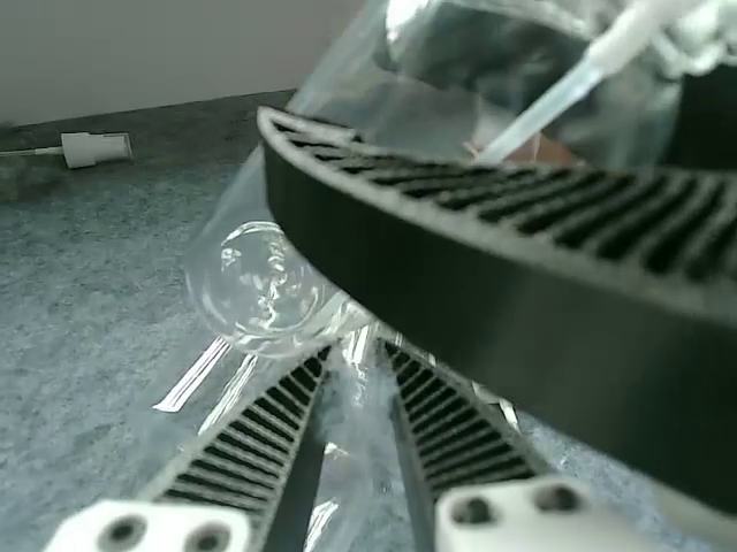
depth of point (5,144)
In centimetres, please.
Approx. 37.7 centimetres
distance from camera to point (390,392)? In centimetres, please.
Approx. 11.4 centimetres
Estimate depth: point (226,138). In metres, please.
Approx. 0.404 metres
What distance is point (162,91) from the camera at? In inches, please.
Approx. 16.1 inches
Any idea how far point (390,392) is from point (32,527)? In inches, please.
Approx. 6.2 inches
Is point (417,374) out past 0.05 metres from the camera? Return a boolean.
True
